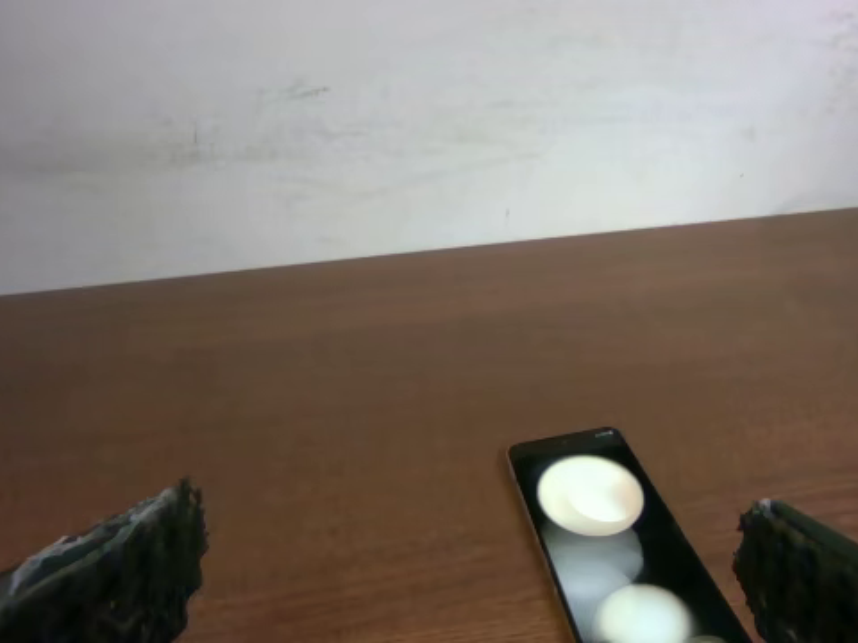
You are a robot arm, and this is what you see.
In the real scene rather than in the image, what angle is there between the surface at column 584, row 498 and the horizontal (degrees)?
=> About 1 deg.
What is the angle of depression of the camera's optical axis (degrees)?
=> About 30 deg.
